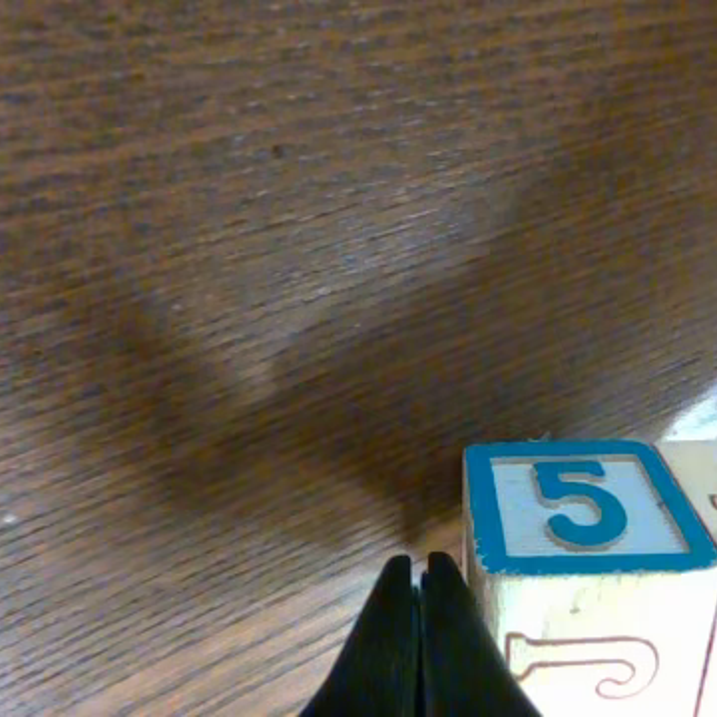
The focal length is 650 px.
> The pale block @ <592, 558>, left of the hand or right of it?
Right.
